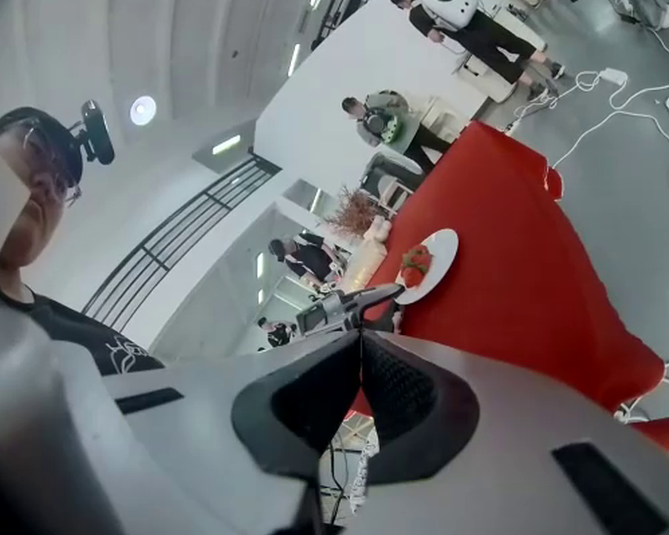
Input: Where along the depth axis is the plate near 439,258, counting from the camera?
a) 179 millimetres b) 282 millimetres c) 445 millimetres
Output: b
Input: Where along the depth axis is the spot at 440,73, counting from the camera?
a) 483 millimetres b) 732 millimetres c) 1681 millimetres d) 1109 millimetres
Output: c
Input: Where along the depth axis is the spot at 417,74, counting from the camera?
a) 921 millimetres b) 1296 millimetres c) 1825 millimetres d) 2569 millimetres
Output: c
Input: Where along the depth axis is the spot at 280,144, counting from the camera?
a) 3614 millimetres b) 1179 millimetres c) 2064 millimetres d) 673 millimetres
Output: a
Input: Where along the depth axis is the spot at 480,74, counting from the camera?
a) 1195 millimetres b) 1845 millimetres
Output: a
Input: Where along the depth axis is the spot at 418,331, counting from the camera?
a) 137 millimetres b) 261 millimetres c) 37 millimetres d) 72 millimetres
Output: b
